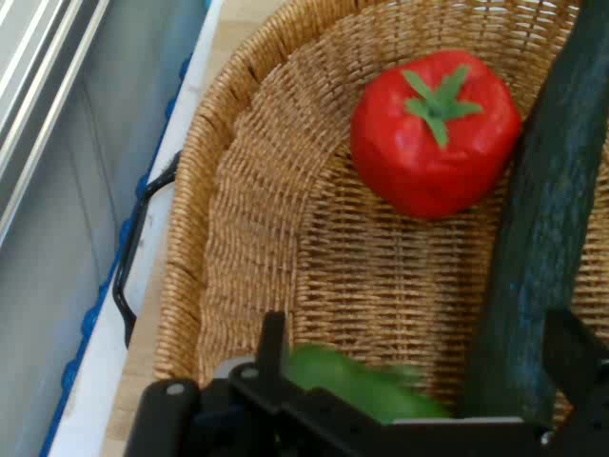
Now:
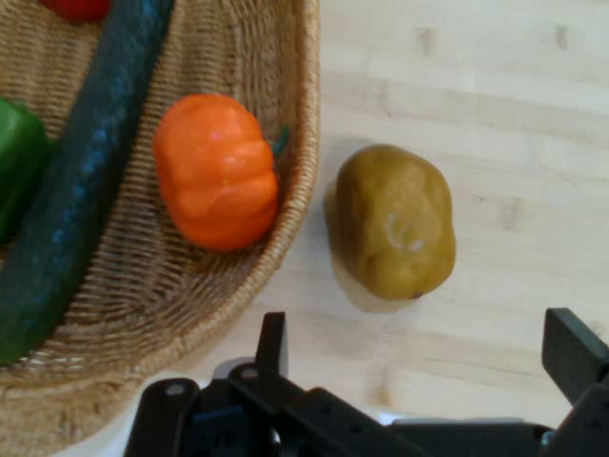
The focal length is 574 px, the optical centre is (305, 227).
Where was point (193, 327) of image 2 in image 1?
out of view
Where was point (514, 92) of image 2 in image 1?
out of view
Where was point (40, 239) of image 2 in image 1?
out of view
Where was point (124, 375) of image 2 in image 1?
out of view
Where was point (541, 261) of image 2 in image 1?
out of view
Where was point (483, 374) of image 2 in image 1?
out of view
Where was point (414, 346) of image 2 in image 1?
out of view
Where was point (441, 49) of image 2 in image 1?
out of view
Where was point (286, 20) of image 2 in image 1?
out of view
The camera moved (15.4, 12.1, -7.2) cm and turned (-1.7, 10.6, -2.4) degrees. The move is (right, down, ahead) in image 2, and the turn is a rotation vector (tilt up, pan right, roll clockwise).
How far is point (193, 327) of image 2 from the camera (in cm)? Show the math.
Match in image 1: out of view, so can't triangulate
Depth by eye ≈ 25.8 cm
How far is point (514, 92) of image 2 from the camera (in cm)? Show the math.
Match in image 1: out of view, so can't triangulate
Depth by eye ≈ 40.4 cm
